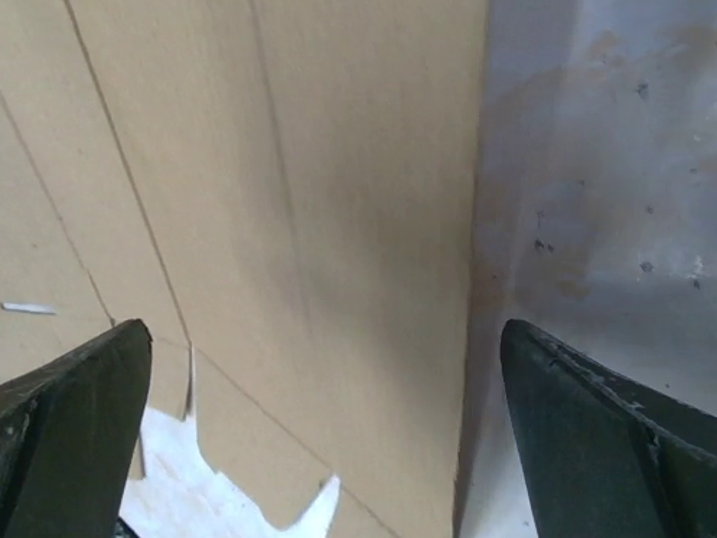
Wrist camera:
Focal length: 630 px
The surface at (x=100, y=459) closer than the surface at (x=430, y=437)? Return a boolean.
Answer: True
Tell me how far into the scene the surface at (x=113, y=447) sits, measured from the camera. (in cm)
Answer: I'd estimate 12 centimetres.
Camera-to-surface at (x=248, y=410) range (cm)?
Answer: Approximately 25 centimetres.
